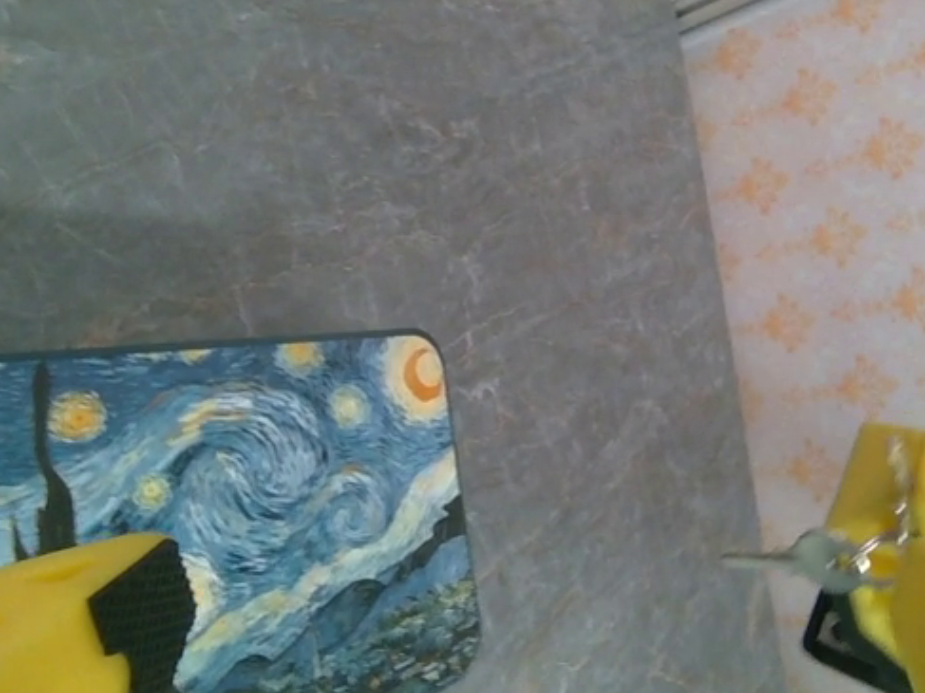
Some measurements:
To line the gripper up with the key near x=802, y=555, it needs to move 5.8 cm right.
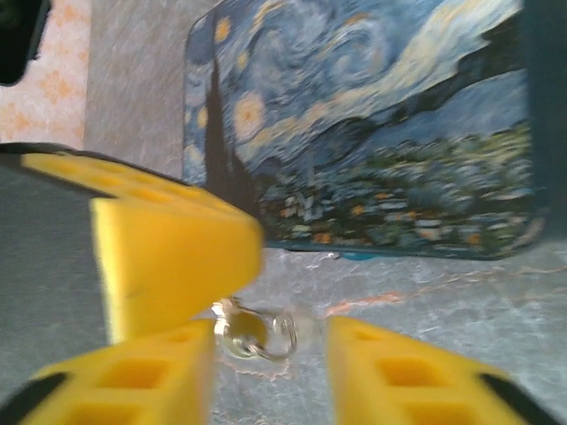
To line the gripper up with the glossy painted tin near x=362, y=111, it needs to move 3.1 cm right.
